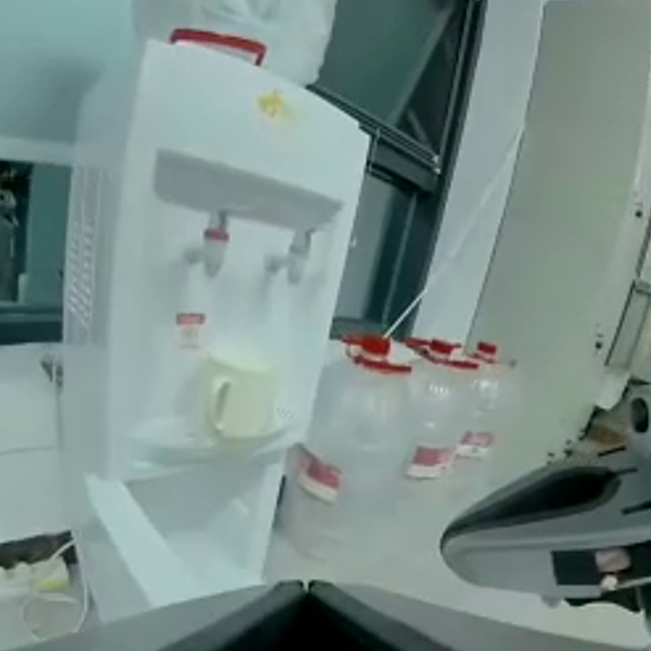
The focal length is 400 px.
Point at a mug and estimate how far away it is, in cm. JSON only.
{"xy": [238, 386], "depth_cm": 41.4}
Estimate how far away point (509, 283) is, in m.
1.297
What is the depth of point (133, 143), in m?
0.297
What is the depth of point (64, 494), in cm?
66.1
